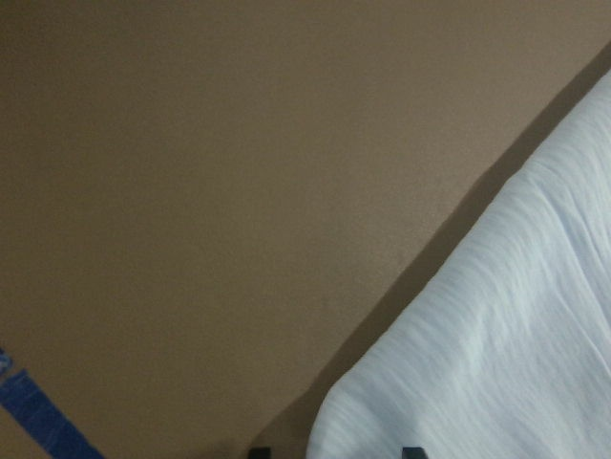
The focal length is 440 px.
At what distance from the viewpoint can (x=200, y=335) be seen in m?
0.163

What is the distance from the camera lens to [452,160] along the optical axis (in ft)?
0.654

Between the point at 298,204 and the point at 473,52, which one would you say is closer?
the point at 298,204

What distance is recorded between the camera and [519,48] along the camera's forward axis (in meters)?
0.217

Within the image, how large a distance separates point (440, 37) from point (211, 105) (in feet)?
0.363

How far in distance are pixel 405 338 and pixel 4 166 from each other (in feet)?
0.526

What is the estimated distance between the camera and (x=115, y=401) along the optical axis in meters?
0.156

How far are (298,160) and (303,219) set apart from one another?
24mm

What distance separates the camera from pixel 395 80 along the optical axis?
19.2 centimetres

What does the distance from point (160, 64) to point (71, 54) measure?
0.030 m

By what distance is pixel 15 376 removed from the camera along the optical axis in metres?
0.152

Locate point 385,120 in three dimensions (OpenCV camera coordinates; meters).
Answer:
(0.034, -0.048, 0.190)

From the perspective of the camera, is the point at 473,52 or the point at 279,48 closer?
the point at 279,48

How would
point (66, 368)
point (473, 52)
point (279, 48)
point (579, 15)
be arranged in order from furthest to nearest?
point (579, 15), point (473, 52), point (279, 48), point (66, 368)

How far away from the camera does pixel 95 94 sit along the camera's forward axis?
0.513 feet

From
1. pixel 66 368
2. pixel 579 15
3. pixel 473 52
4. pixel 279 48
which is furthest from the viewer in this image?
pixel 579 15

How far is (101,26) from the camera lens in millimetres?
157

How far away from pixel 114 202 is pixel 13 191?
0.105 feet

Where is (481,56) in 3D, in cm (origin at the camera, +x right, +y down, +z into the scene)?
(8.3, -8.2, 20.9)

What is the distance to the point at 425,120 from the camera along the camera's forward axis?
0.642ft

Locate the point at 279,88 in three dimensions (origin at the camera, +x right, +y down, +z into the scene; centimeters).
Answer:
(-1.1, -5.7, 17.6)

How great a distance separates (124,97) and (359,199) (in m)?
0.097

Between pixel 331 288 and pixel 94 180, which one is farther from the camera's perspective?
pixel 331 288
